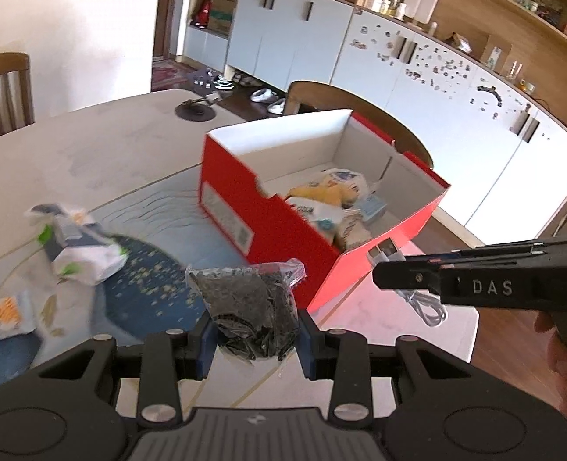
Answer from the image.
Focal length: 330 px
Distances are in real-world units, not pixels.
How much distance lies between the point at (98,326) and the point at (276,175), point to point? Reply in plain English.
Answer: About 0.337 metres.
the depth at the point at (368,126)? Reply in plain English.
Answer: 0.506 metres from the camera.
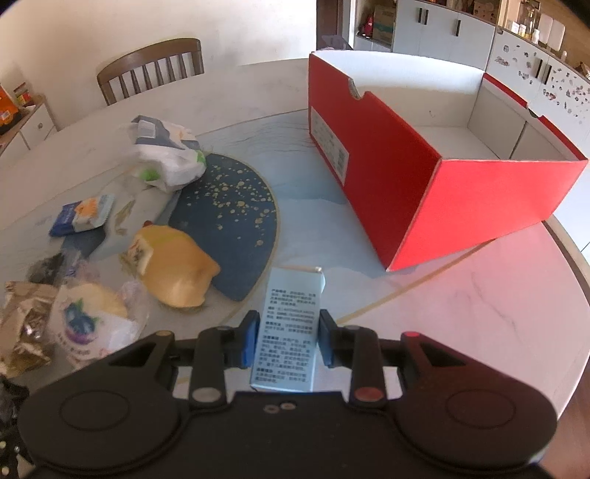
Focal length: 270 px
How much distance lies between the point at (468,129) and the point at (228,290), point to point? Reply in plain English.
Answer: About 0.431 metres.
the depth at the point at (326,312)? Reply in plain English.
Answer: 0.132 metres from the camera.
